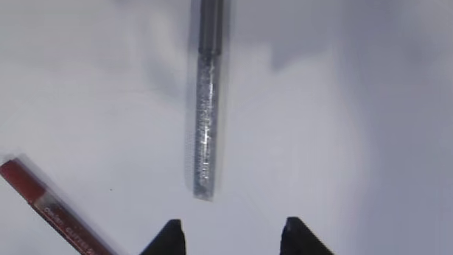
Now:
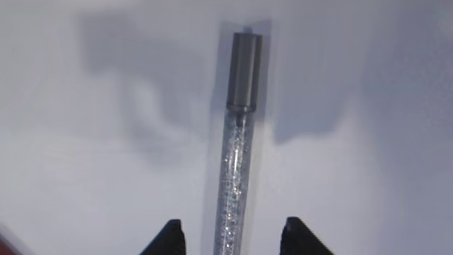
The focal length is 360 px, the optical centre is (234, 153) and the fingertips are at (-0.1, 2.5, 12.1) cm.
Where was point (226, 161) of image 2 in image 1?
[199, 94]
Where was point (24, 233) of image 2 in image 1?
[41, 161]
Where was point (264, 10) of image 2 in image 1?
out of view
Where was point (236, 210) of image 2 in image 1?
[210, 133]
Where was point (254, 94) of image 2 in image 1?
[219, 41]
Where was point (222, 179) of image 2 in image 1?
[197, 108]
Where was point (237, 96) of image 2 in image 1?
[206, 41]
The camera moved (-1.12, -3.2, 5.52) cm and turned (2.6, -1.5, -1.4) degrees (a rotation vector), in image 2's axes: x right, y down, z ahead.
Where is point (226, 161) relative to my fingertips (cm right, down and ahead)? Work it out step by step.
In image 1: (199, 94)
Lens distortion: small
Corrected for the turn = (199, 94) rotated by (-2.6, 1.5, 1.4) degrees = (210, 110)
Parallax in y = 110 - 161 = -51 px
Pixels from centre = 110 - 153 = -43 px
Depth = (focal length * move down - pixels from centre * move ahead) / parallax = (360 * (-3.2) - (-43) * 5.52) / (-51) = (-1152 - (-237.36)) / (-51) = -914.64 / (-51) = 17.9 cm
Right of the camera = (x - centre x) * depth / focal length = (226 - 234) * 17.9 / 360 = -0.4 cm
Down from the camera = (y - centre y) * depth / focal length = (161 - 153) * 17.9 / 360 = 0.4 cm
From the fingertips = (right, down, depth) - fingertips = (-0.4, 0.4, 17.9) - (-0.1, 2.5, 12.1) = (-0.3, -2.1, 5.8) cm
Would closing now pinch that exact spot? no
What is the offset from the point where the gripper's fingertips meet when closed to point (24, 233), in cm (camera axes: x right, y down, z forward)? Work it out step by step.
In image 1: (41, 161)
Lens distortion: small
Corrected for the turn = (41, 161) rotated by (-2.6, 1.5, 1.4) degrees = (52, 173)
Parallax in y = 173 - 233 = -60 px
Pixels from centre = 173 - 153 = 20 px
Depth = (focal length * move down - pixels from centre * move ahead) / parallax = (360 * (-3.2) - 20 * 5.52) / (-60) = (-1152 - 110.4) / (-60) = -1262.4 / (-60) = 21.0 cm
Right of the camera ~ -12.1 cm
Down from the camera ~ 4.7 cm
From the fingertips = (right, down, depth) - fingertips = (-12.1, 4.7, 21.0) - (-0.1, 2.5, 12.1) = (-12.0, 2.2, 8.9) cm
Would closing now pinch that exact spot? no
